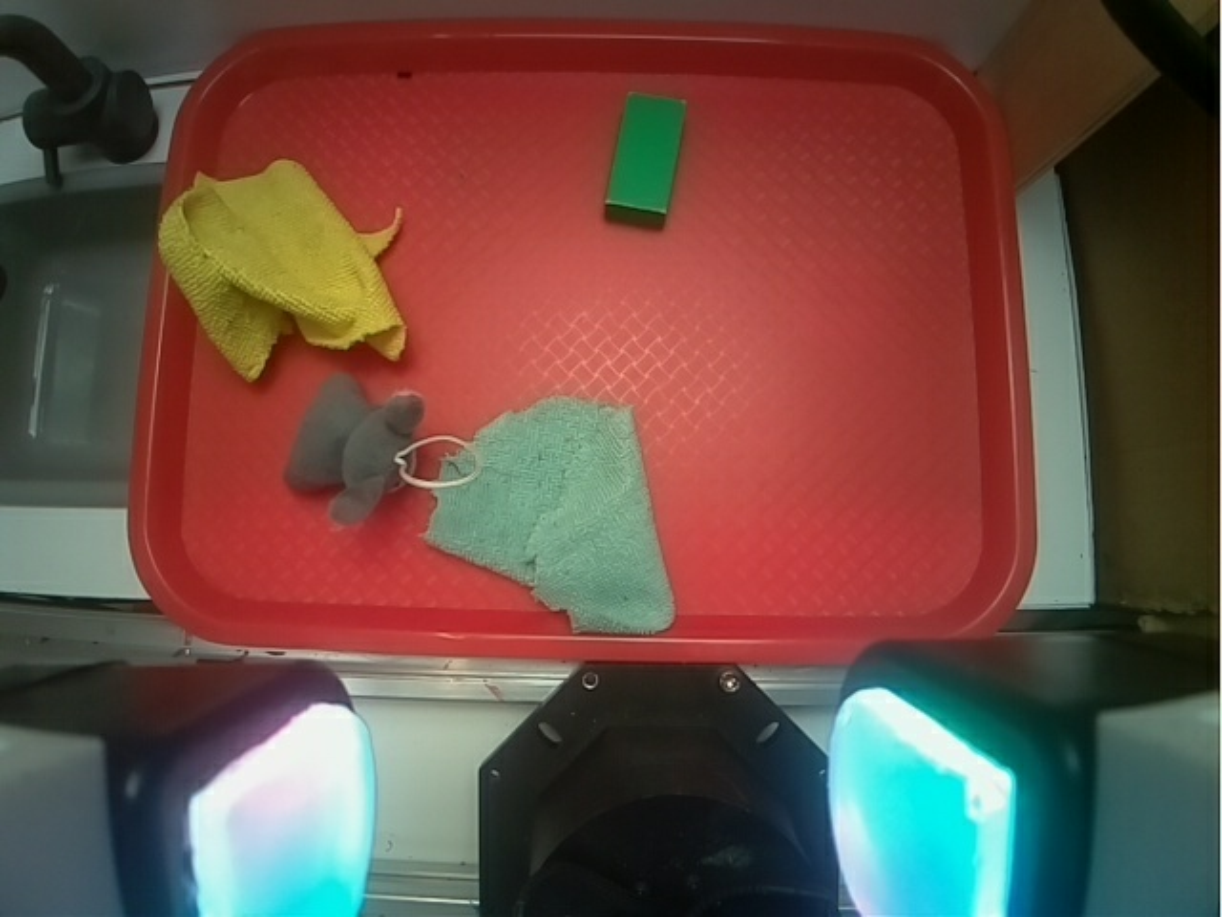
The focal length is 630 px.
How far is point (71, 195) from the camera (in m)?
0.31
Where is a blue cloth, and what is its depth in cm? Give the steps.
Pixel: (564, 505)
Edges: (441, 551), (652, 505)
Span in pixels = sqrt((652 - 441)^2 + (551 - 505)^2) = 216 px
Physical span ≈ 9.6 cm
Depth = focal length * physical span / span in pixels = 630 * 9.6 / 216 = 28.0 cm
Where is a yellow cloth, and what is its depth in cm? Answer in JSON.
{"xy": [277, 268], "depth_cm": 26.5}
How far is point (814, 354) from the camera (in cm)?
29.2
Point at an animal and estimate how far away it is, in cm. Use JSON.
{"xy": [348, 446], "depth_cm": 25.2}
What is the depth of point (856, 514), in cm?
28.5
